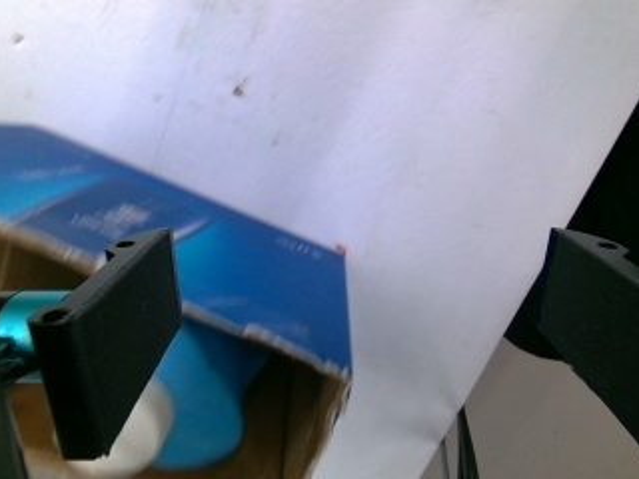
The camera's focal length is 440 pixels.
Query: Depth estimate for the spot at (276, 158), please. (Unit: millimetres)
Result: Roughly 308 mm from the viewpoint.
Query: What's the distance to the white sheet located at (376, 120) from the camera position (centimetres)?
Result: Roughly 30.0 cm from the viewpoint.
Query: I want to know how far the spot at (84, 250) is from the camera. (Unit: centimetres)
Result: 16.9 cm.
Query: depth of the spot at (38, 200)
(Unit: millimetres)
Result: About 193 mm from the camera.
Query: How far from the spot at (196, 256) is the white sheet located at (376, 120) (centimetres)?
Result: Roughly 16.1 cm.
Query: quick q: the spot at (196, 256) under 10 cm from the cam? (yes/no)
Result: no
